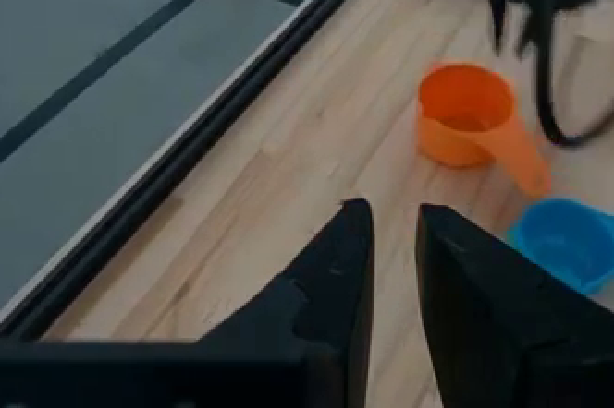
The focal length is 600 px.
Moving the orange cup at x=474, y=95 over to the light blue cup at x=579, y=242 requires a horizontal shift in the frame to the right.
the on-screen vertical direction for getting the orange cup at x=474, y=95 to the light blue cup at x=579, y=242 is down
